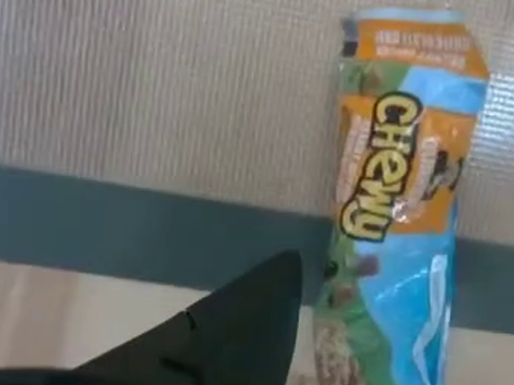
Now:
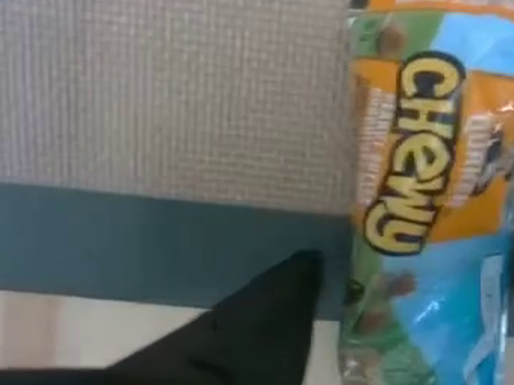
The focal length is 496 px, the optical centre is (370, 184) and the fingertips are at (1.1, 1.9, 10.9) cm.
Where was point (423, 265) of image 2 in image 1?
[385, 251]
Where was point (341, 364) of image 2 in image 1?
[314, 339]
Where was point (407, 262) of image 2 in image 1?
[372, 248]
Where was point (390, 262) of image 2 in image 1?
[359, 247]
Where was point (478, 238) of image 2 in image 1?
[427, 234]
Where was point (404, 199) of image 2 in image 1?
[372, 197]
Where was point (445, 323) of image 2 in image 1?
[399, 306]
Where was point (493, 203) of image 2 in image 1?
[439, 208]
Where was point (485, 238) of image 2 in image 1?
[433, 235]
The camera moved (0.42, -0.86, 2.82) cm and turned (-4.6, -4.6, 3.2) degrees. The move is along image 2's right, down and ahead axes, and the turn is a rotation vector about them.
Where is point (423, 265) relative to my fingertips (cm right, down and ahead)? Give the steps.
Match in image 1: (385, 251)
Lens distortion: small
With the camera's turn undone = (385, 251) rotated by (4.6, 4.6, -3.2) degrees = (427, 209)
Disparity in y = 209 - 265 = -56 px
Pixels from centre = 209 - 184 = 25 px
Depth = (focal length * move down - pixels from centre * move ahead) / disparity = (496 * (-0.86) - 25 * 2.82) / (-56) = (-426.56 - 70.5) / (-56) = -497.06 / (-56) = 8.9 cm
Right of the camera = (x - centre x) * depth / focal length = (423 - 370) * 8.9 / 496 = 1.0 cm
Down from the camera = (y - centre y) * depth / focal length = (265 - 184) * 8.9 / 496 = 1.5 cm
From the fingertips = (right, down, depth) - fingertips = (1.0, 1.5, 8.9) - (1.1, 1.9, 10.9) = (-0.1, -0.4, -2.0) cm
Between the fingers? maybe
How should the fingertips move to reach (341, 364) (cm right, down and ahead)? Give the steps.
Match in image 1: (314, 339)
Lens distortion: small
With the camera's turn undone = (314, 339) rotated by (4.6, 4.6, -3.2) degrees = (362, 297)
Disparity in y = 297 - 364 = -67 px
Pixels from centre = 297 - 184 = 113 px
Depth = (focal length * move down - pixels from centre * move ahead) / disparity = (496 * (-0.86) - 113 * 2.82) / (-67) = (-426.56 - 318.66) / (-67) = -745.22 / (-67) = 11.1 cm
Right of the camera = (x - centre x) * depth / focal length = (341 - 370) * 11.1 / 496 = -0.6 cm
Down from the camera = (y - centre y) * depth / focal length = (364 - 184) * 11.1 / 496 = 4.0 cm
From the fingertips = (right, down, depth) - fingertips = (-0.6, 4.0, 11.1) - (1.1, 1.9, 10.9) = (-1.7, 2.1, 0.2) cm
Between the fingers? no
